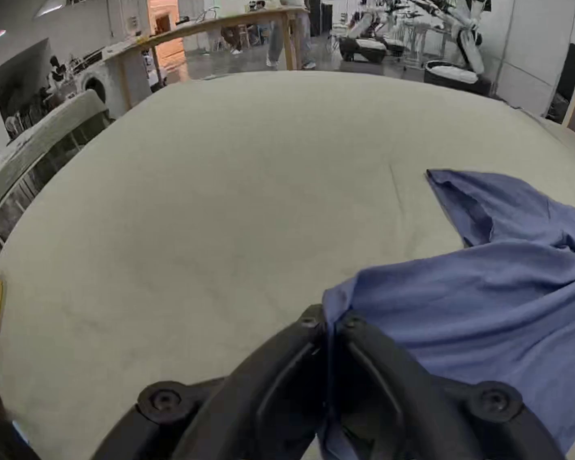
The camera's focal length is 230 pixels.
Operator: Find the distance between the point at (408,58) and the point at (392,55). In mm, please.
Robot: 337 mm
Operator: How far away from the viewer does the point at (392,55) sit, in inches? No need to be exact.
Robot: 124 in
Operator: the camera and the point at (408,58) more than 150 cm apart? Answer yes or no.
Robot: Yes
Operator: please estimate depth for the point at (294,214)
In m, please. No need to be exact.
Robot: 0.27 m
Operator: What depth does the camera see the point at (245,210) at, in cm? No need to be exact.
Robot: 28 cm
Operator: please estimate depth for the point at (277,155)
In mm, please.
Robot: 356 mm
